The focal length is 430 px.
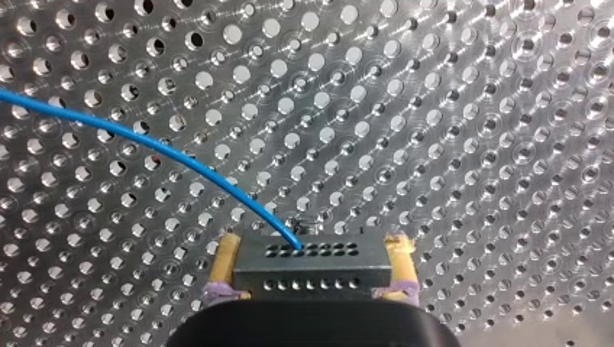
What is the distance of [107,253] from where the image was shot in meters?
0.268

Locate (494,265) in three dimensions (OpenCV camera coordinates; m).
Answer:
(0.121, 0.052, 0.286)

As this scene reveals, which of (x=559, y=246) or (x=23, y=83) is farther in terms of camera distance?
(x=559, y=246)

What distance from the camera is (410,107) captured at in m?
0.242

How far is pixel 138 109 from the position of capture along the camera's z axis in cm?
23.6

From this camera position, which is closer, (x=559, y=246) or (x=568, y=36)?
(x=568, y=36)

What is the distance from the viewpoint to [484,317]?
11.81 inches

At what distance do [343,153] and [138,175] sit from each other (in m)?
0.119

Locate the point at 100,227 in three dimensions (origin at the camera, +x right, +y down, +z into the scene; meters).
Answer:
(-0.124, 0.025, 0.262)

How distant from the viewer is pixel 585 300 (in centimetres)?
29.8

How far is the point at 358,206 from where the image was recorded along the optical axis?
0.870ft

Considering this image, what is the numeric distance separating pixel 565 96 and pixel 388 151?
101 mm

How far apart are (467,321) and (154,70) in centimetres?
25.5

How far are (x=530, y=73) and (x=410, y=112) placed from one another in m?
0.067

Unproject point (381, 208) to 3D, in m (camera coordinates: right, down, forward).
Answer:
(0.045, 0.014, 0.267)

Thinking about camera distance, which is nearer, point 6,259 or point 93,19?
point 93,19

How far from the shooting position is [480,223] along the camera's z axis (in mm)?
274

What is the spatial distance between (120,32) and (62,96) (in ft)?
0.156

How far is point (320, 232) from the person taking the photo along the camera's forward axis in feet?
0.889

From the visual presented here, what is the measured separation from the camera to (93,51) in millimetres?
223

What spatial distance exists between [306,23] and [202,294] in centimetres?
17.8
